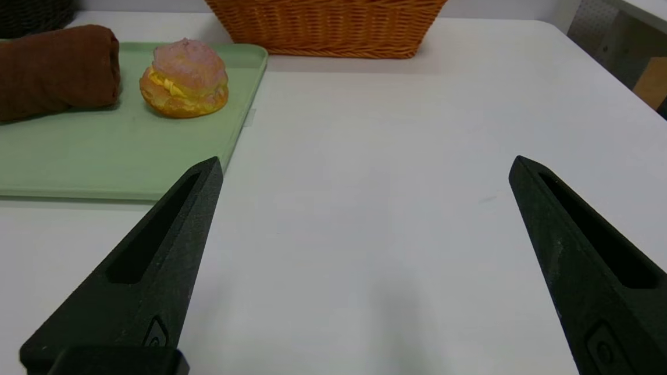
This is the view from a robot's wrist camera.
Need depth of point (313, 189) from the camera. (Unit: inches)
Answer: 11.0 in
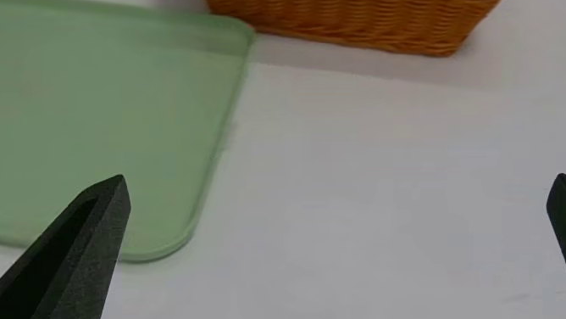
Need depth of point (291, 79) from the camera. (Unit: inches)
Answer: 18.0 in
